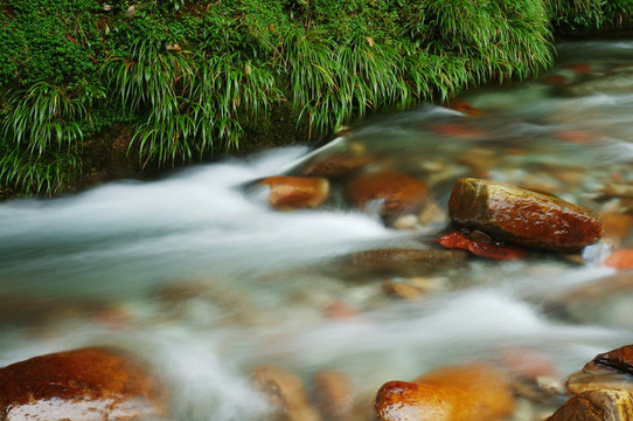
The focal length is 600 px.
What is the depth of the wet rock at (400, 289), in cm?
363.4
